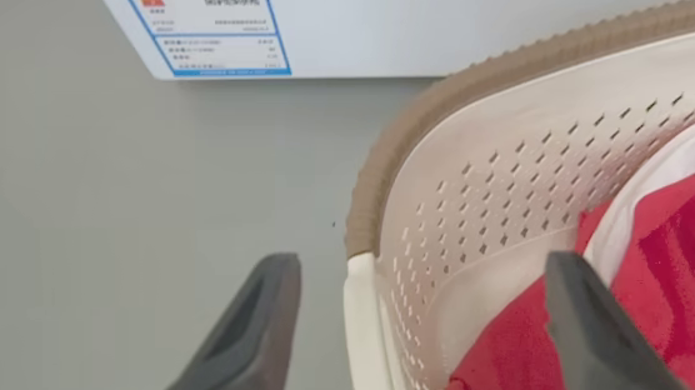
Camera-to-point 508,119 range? Measured from the camera, point 508,119 is 0.245 m away.
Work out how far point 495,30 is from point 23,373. A straight line from point 495,30 to point 23,373 would be 0.314 m long.
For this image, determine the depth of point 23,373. The picture puts point 23,373 at a depth of 0.352 m.
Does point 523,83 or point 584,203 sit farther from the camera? Of the pair point 523,83 and point 584,203, the one farther out is point 584,203.
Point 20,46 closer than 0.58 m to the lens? yes
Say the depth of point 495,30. The distance between the lens and point 495,30 is 0.321 m.
